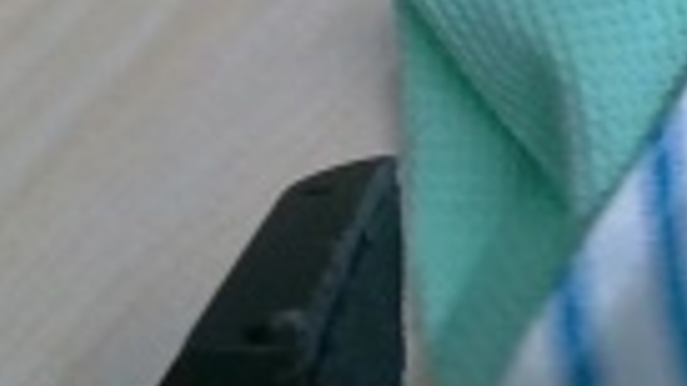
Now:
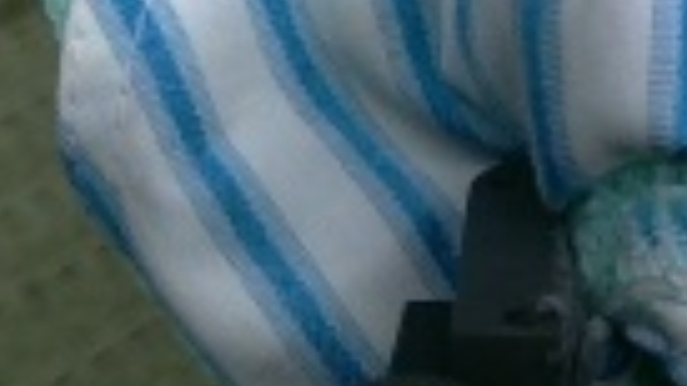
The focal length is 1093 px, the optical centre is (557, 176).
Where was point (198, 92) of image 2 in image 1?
moved
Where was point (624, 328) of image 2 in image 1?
moved
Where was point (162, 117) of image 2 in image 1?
moved
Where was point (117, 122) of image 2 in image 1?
moved
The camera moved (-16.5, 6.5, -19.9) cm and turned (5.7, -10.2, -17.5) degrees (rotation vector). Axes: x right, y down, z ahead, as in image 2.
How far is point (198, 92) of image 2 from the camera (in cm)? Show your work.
Same point in image 1: it moved, so can't triangulate
Depth by eye: about 10.1 cm
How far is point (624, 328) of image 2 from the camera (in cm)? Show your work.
Same point in image 1: it moved, so can't triangulate
Depth by eye: about 9.0 cm
